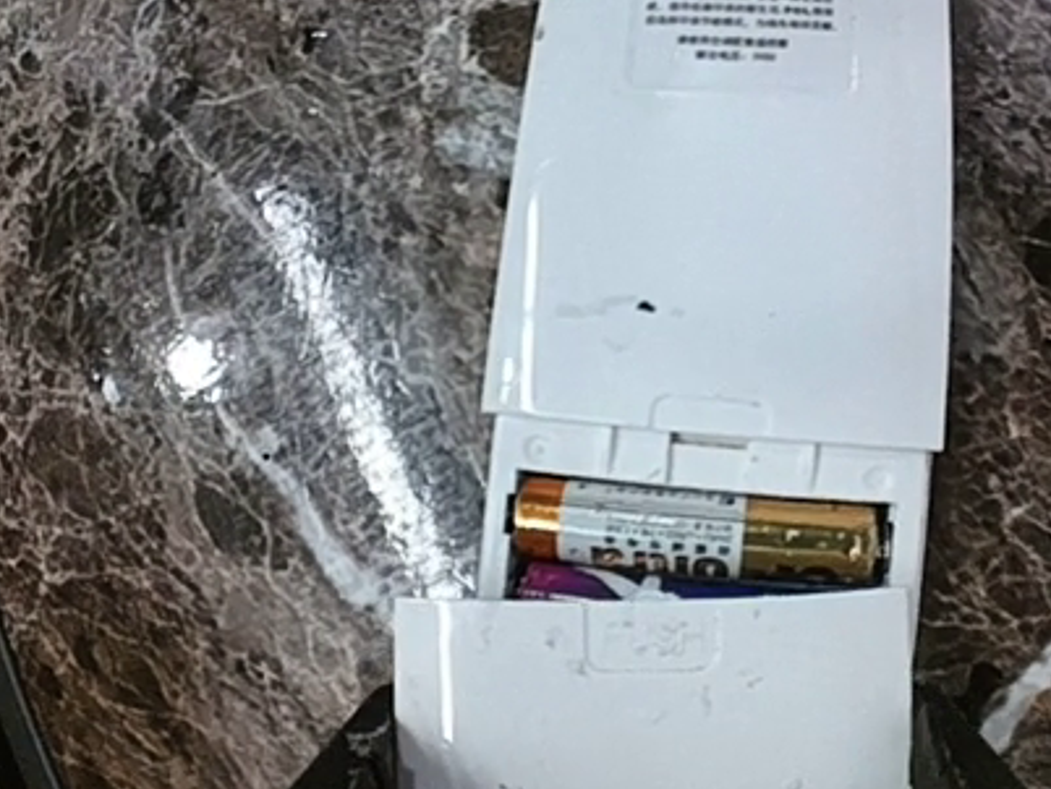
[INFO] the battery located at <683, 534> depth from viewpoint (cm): 9.8
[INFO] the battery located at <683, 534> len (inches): 1.7
